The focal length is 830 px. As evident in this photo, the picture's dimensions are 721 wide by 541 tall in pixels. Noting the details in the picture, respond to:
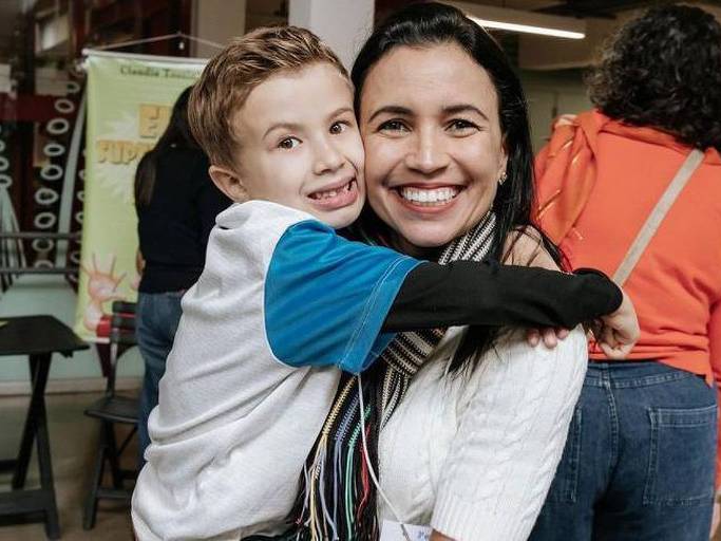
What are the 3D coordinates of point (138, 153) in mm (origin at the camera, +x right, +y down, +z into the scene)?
(-1203, -633, 4530)

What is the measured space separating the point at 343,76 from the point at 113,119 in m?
3.73

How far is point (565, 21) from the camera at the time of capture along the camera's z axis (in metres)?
8.26

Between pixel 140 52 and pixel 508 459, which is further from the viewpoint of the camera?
pixel 140 52

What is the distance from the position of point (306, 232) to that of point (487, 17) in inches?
278

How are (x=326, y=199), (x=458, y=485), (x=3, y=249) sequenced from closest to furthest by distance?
(x=458, y=485) < (x=326, y=199) < (x=3, y=249)

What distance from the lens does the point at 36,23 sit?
539 cm

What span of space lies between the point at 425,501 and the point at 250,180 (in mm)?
436

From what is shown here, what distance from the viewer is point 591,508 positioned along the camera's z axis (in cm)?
154

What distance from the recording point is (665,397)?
1.56 meters

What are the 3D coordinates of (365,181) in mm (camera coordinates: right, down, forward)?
(7, -111, 1036)

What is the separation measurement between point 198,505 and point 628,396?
0.92m

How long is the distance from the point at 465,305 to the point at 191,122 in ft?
1.52

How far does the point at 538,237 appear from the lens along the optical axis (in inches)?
41.1

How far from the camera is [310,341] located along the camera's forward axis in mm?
846

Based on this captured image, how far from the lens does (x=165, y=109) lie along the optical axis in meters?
4.52

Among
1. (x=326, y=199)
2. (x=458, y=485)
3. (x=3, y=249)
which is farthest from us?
(x=3, y=249)

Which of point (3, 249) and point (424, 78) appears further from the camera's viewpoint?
point (3, 249)

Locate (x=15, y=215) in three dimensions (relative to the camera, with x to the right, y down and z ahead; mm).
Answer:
(-2198, -353, 5324)

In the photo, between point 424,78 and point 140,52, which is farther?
point 140,52

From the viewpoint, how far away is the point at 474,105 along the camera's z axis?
3.21 ft

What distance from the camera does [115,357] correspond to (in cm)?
379

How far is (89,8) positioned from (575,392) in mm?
5287
